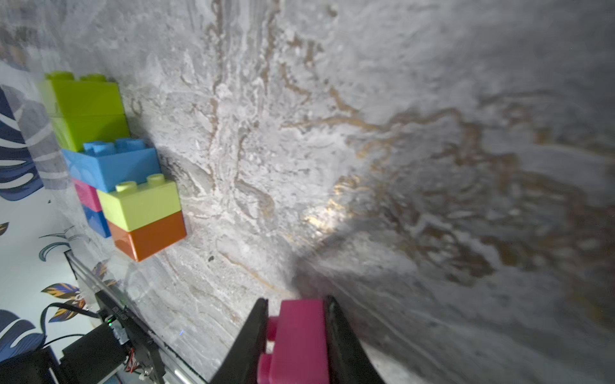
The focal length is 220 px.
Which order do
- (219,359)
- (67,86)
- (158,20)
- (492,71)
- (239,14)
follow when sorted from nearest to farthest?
(492,71)
(239,14)
(158,20)
(67,86)
(219,359)

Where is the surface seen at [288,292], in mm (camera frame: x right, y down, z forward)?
(-5, 49, 107)

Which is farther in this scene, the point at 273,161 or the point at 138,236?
the point at 138,236

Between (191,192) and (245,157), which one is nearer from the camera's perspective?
(245,157)

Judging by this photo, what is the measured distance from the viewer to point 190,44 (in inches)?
3.75

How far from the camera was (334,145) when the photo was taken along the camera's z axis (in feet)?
0.239

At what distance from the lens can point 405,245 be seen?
2.73 inches

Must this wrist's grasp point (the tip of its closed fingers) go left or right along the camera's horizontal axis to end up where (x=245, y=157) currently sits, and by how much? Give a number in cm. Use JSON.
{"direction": "left", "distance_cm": 2.4}

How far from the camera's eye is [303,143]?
3.11 inches

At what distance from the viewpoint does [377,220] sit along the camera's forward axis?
0.236 ft

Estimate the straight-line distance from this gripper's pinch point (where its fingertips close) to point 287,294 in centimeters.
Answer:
1.4

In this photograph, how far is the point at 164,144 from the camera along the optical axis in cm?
13.2

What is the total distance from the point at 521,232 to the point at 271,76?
3.33 inches

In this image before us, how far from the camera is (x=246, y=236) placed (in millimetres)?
113

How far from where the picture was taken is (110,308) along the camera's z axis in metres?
0.332

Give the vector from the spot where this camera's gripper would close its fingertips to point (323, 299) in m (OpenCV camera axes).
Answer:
(0.010, -0.004, 0.001)

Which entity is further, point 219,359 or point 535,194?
point 219,359

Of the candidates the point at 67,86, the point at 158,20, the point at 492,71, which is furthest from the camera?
the point at 67,86

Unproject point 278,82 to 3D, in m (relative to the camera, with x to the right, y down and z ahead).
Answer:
(-0.007, -0.035, 0.077)

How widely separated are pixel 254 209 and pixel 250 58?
5.9 cm

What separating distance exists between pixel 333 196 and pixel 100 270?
0.439m

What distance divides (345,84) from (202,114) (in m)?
0.072

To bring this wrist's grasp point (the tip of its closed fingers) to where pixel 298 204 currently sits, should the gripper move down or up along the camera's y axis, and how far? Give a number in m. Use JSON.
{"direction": "up", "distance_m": 0.044}

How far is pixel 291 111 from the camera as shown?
0.256 ft

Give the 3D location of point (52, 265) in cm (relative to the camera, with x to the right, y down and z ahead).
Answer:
(-52.7, 15.5, 46.0)

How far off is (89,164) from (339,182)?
5.69 inches

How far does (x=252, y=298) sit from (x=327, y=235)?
0.072m
